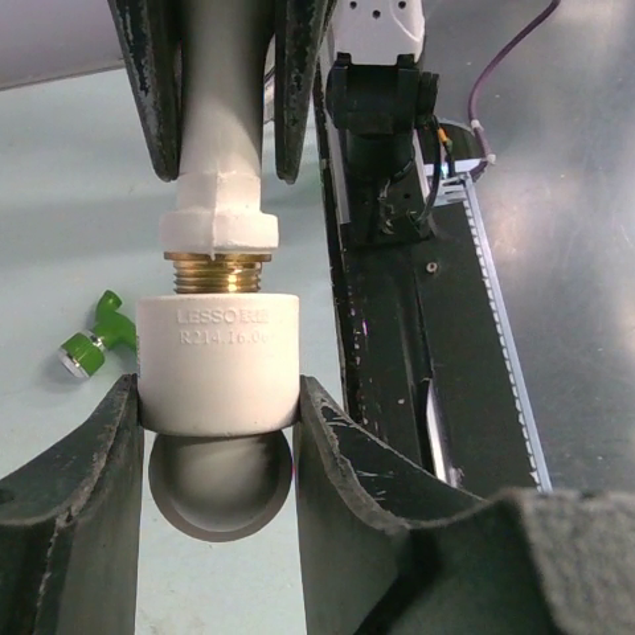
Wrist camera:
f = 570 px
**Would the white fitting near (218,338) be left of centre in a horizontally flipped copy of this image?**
No.

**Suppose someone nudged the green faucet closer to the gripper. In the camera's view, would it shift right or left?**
Right.

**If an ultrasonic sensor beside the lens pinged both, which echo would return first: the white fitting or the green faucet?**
The white fitting.

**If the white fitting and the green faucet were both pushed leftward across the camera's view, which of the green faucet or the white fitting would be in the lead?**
The green faucet.

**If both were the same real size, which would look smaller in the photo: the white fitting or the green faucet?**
The green faucet.

